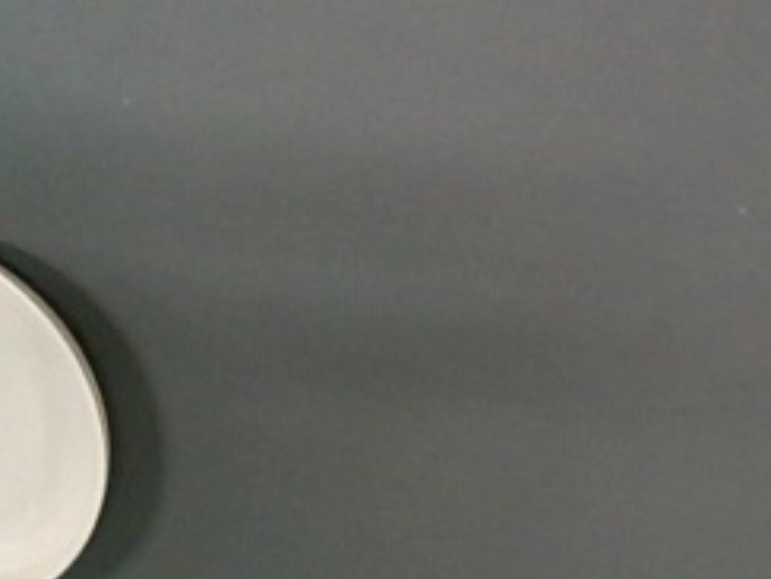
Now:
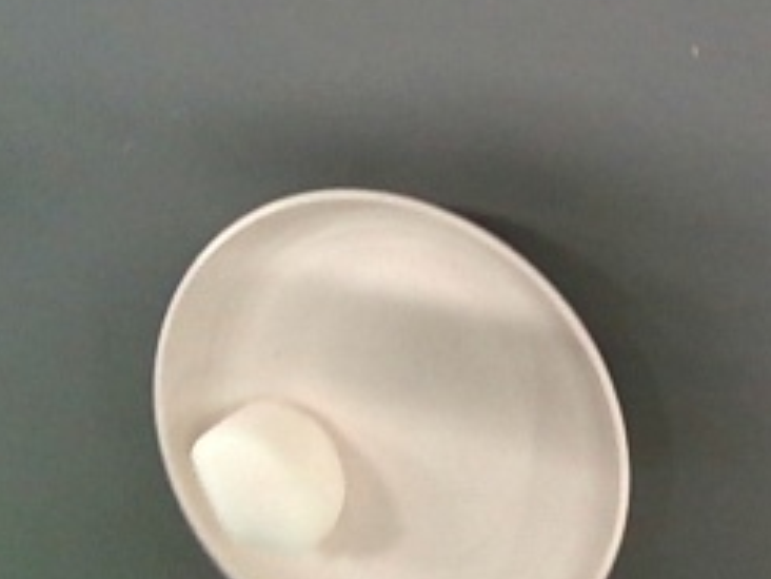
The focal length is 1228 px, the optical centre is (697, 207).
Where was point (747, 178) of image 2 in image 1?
[176, 198]
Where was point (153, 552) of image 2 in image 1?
out of view
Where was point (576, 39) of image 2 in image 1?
[34, 97]
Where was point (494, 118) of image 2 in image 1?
out of view
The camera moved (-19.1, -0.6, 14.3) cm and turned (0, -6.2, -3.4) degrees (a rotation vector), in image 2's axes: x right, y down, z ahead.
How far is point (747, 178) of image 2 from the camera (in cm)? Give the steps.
Same point in image 1: (176, 198)
Lens distortion: small
With the camera's turn undone = (176, 198) rotated by (0, 6.2, 3.4) degrees = (328, 172)
Parallax in x = 328 - 747 = -419 px
Pixels from centre = 328 - 697 = -369 px
Depth = (focal length * move right - pixels from centre * move ahead) / parallax = (1228 * (-19.1) - (-369) * 14.3) / (-419) = (-23454.8 - (-5276.7)) / (-419) = -18178.1 / (-419) = 43.4 cm
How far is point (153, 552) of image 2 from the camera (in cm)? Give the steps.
Same point in image 1: out of view, so can't triangulate
Estimated depth ~ 53.2 cm
